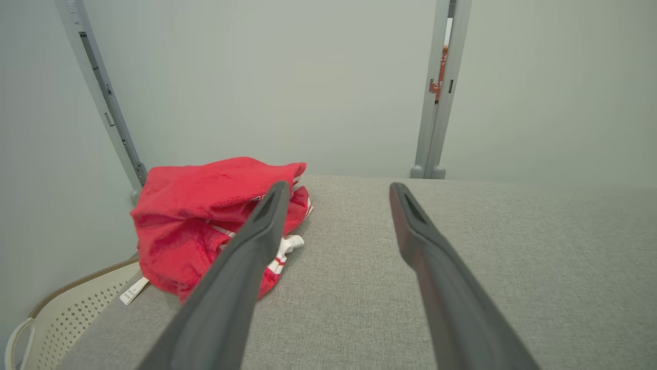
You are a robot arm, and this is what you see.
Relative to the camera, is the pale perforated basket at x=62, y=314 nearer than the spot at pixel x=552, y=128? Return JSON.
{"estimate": true}

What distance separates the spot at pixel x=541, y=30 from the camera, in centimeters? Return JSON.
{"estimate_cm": 58.0}

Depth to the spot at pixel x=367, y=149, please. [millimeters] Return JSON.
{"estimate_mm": 770}

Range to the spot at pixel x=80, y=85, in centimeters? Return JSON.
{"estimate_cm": 52.4}

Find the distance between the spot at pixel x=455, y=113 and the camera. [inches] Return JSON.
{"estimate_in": 27.4}

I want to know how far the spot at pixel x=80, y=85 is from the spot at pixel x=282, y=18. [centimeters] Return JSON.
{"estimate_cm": 48.6}

